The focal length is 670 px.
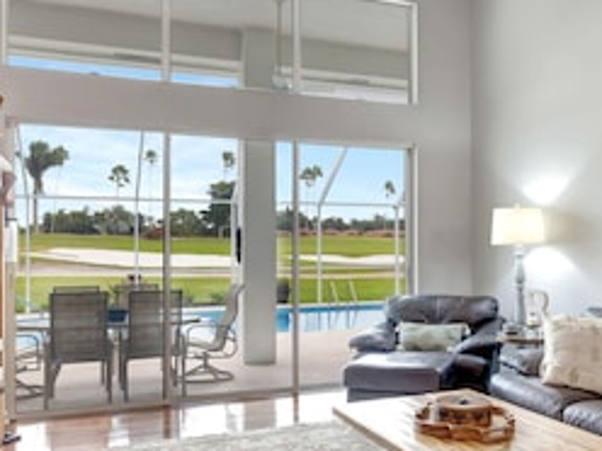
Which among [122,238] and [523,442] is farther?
[122,238]

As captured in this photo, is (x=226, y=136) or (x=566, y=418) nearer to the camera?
(x=566, y=418)

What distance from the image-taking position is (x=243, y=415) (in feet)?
16.6

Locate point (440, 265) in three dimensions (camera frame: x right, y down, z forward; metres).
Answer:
(1.38, 0.40, 6.40)

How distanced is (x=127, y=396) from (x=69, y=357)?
0.55m

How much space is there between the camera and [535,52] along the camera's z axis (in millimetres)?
5549

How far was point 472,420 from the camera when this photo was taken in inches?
114

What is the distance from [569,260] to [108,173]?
3718mm

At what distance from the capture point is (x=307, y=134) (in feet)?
19.9

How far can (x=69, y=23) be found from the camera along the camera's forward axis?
18.5 ft

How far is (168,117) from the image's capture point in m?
5.72

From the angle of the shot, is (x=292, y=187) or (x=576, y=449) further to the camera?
(x=292, y=187)

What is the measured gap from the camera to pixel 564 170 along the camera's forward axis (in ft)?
16.8

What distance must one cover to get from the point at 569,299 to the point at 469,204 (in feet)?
5.64

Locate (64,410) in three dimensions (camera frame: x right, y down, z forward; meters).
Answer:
(-1.77, 1.43, 5.32)

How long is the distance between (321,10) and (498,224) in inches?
102

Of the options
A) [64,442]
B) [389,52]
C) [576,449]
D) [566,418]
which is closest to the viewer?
[576,449]

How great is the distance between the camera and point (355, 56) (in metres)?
6.35

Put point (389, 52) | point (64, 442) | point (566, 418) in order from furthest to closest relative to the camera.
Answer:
point (389, 52), point (64, 442), point (566, 418)

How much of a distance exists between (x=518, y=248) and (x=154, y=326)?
3082mm

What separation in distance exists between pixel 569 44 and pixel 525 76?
0.59m

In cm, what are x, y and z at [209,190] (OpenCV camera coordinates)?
(-73, -28, 588)

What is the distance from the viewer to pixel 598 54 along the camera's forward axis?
15.7ft
